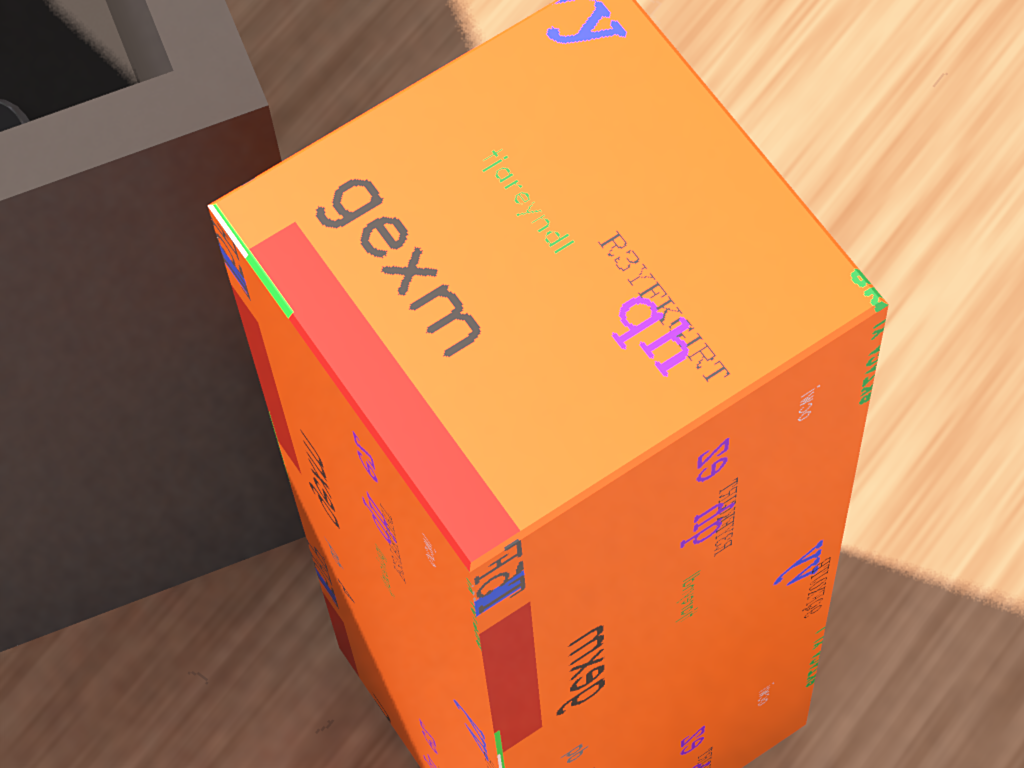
Could you estimate how far the point at (610, 721) is from the camera? [millimetres] 458
Give the 3D distance separating the box at pixel (562, 401) and the point at (182, 603). [millimetres] 216
I want to know how far the box at pixel (562, 401) is from the camera. [millimetres] 367
Of the point at (182, 603) and the point at (372, 555), which lies nearer to the camera? point at (372, 555)
Estimate how far from the lens the point at (60, 219) is. [millimetres] 423
Range to the point at (79, 324)? [millimetres] 454
